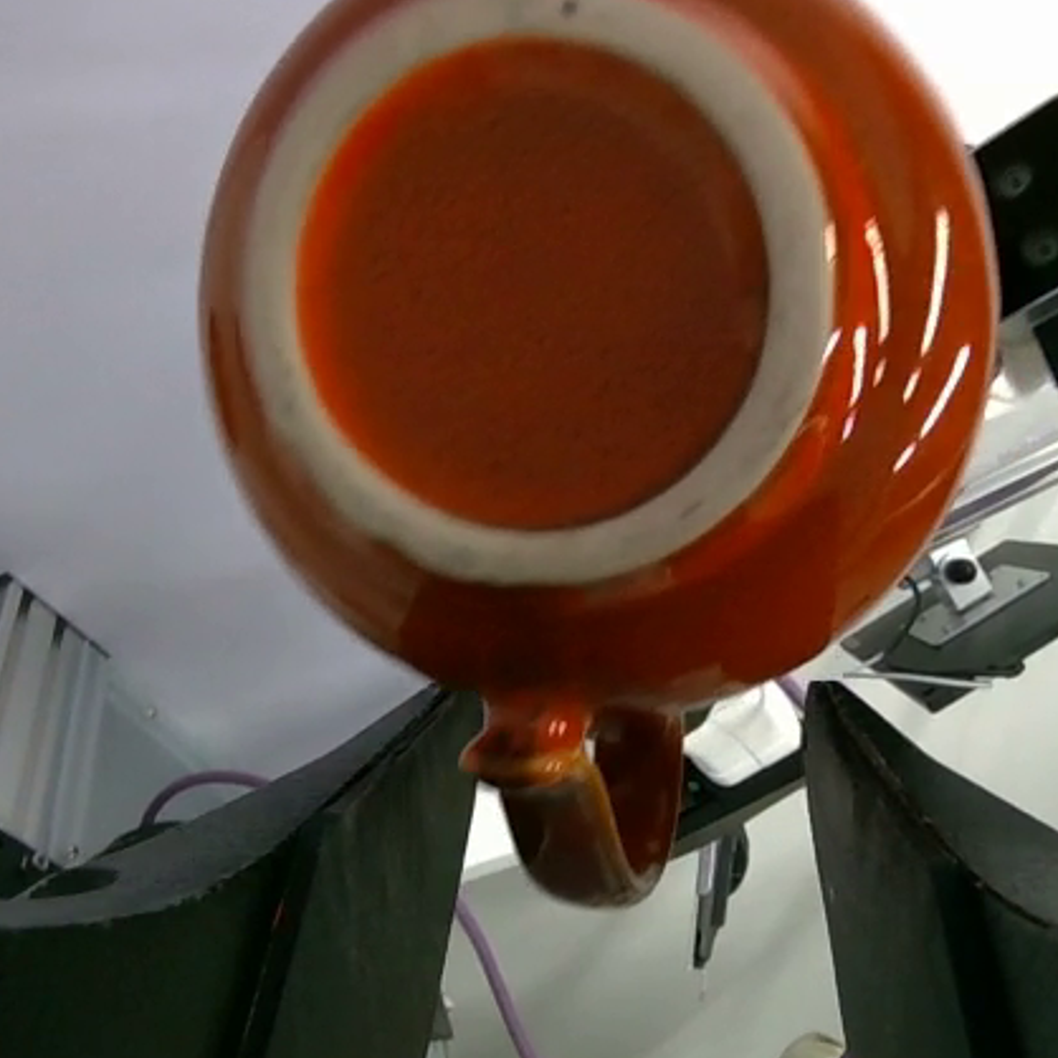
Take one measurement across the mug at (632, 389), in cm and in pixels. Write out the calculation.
Actual size ~ 7.3 cm
Opposite edges: (258, 91), (885, 592)
Size in the image = sqrt((885 - 258)**2 + (592 - 91)**2) = 803 px
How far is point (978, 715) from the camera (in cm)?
128.5
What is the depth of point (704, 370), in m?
0.080
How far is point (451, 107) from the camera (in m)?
0.078
